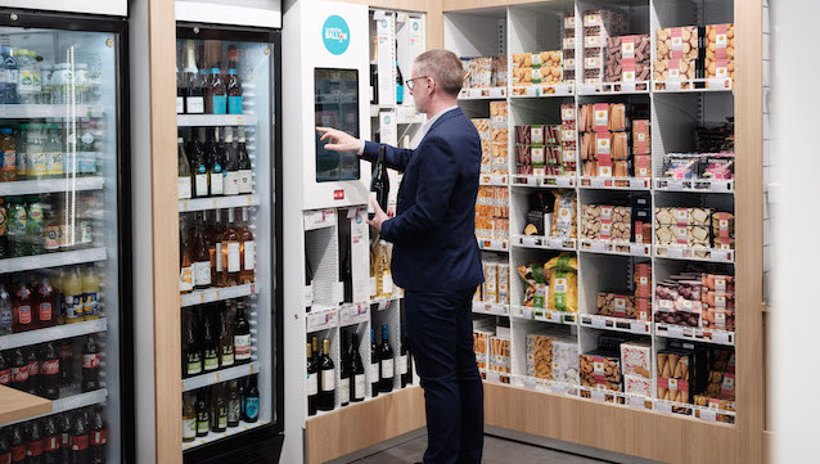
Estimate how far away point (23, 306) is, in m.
3.746
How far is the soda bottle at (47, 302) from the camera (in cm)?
382.0
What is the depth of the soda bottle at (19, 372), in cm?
378.6
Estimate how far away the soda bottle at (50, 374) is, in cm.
388.5
